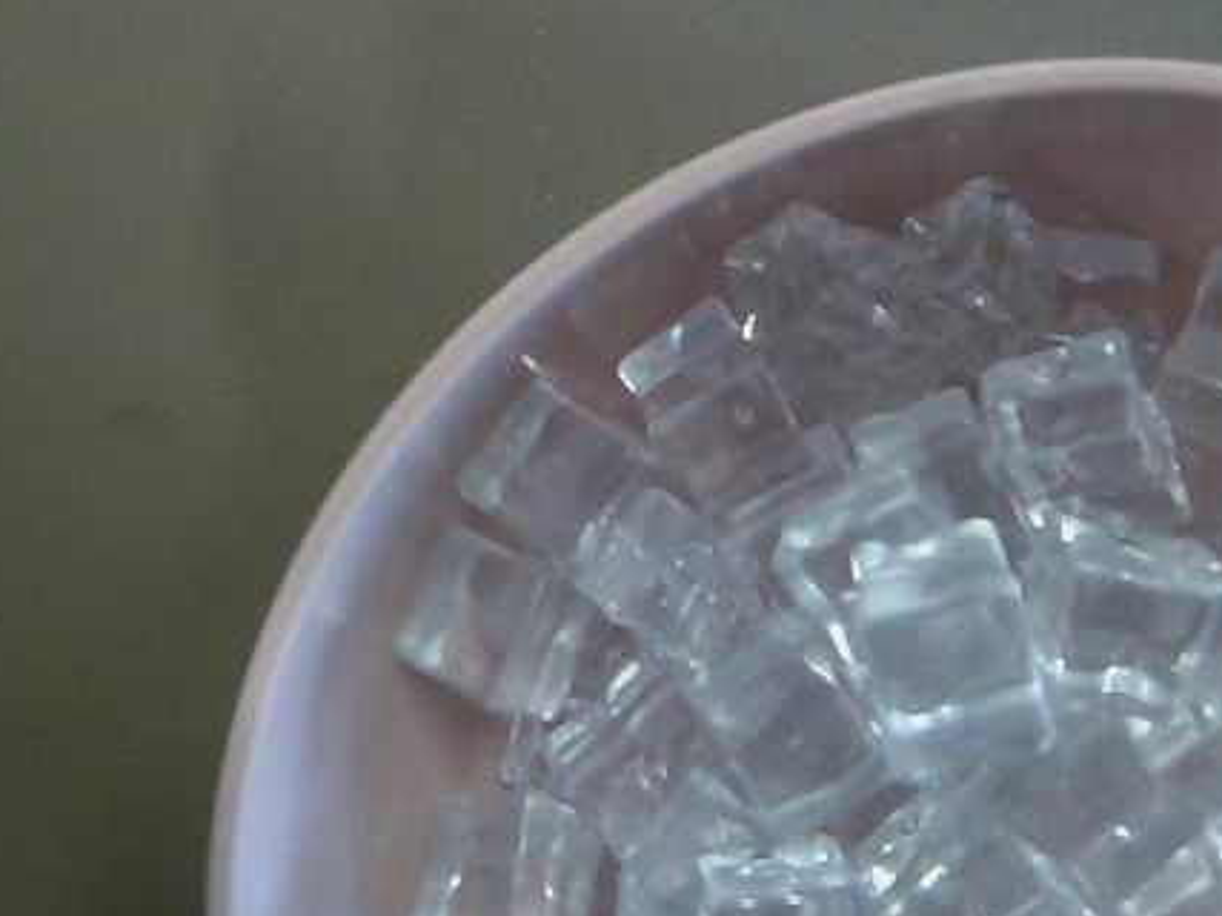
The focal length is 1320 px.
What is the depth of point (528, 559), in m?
0.19
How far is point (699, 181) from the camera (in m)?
0.15
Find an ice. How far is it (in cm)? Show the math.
Pixel: (510, 865)
Endpoints: (424, 878), (589, 897)
Apparent span = √((589 − 424)² + (897 − 878)²) = 166 px
Real span ≈ 2.6 cm
Depth = focal length × real span / apparent span = 1320 × 2.6 / 166 = 20.7 cm
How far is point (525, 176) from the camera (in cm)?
24.2
